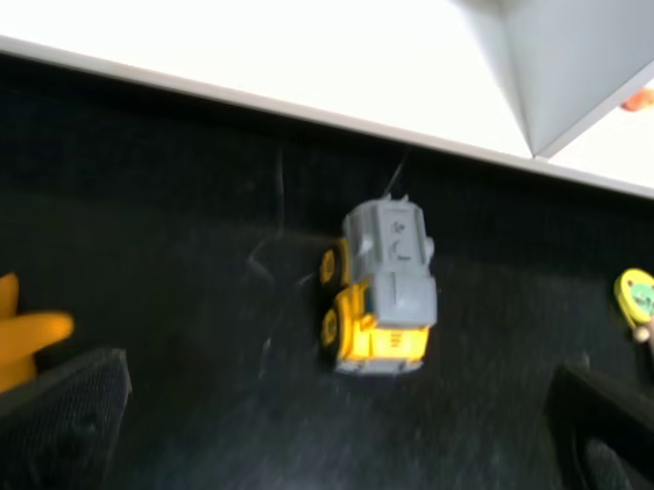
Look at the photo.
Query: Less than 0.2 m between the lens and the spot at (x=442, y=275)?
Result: No.
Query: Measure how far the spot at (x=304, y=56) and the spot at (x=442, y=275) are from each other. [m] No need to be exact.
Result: Around 0.19 m.
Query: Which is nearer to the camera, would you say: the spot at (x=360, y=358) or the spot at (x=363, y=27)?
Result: The spot at (x=360, y=358).
